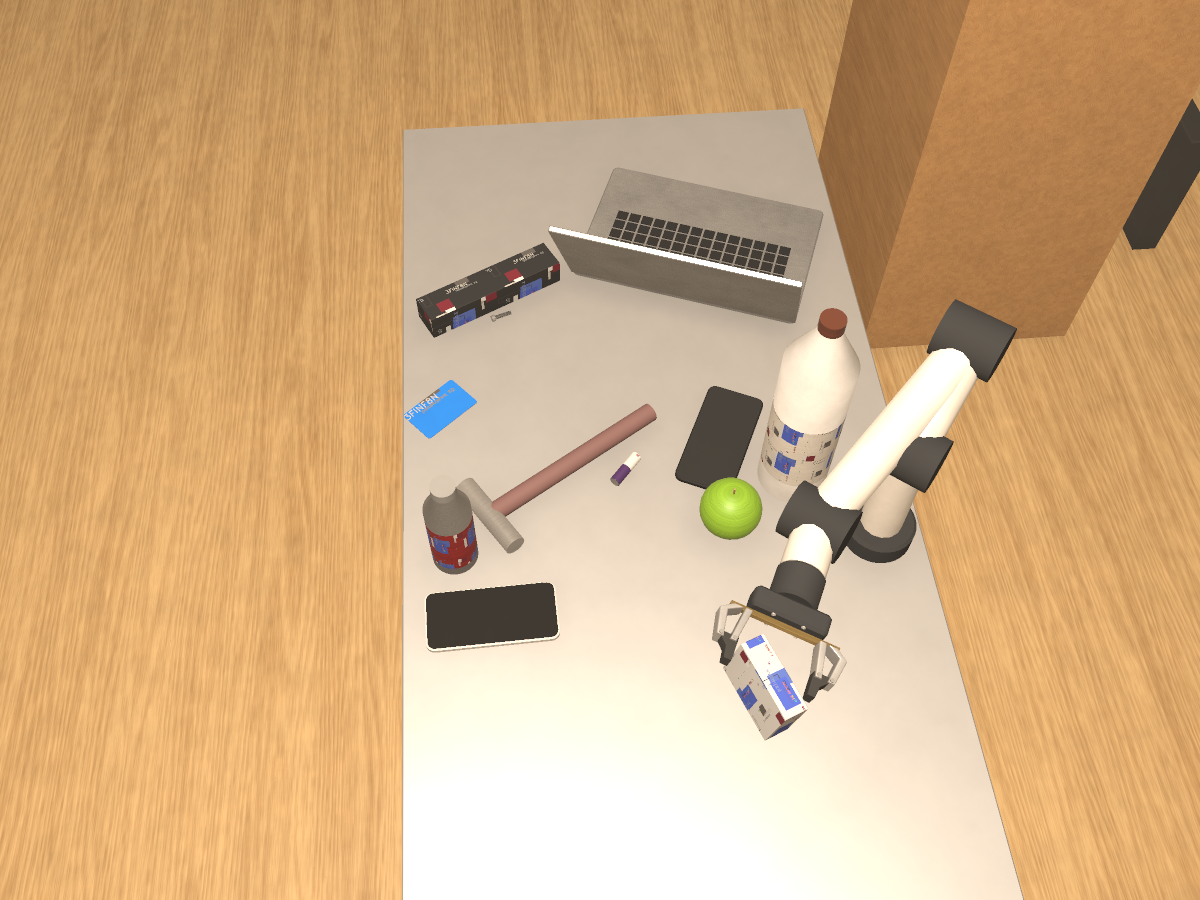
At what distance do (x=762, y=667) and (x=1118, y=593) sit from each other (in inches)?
57.24

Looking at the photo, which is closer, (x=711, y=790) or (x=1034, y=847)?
(x=711, y=790)

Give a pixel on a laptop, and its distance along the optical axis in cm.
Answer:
(699, 235), 173.6 cm

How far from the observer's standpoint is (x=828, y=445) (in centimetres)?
139.8

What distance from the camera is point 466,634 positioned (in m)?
1.383

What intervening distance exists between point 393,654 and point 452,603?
2.939 feet

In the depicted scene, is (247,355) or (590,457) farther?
(247,355)

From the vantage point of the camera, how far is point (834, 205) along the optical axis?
2802 mm

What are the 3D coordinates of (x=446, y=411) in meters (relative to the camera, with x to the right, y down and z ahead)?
(-0.205, -0.051, 1.570)

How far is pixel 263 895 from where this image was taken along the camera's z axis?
2002 mm

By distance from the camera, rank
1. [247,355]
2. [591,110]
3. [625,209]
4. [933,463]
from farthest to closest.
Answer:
[591,110], [247,355], [625,209], [933,463]

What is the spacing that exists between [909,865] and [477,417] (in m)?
0.760

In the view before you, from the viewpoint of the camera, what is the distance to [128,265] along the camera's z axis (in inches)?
109.85

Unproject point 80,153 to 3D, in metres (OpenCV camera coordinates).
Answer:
(-1.327, -0.757, 2.999)

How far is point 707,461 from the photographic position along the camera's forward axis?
4.990 ft

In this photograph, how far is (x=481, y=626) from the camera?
138.9 cm

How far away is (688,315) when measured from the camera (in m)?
1.667

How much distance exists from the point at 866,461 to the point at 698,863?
467 mm

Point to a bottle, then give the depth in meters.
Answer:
(809, 407), 1.327 meters
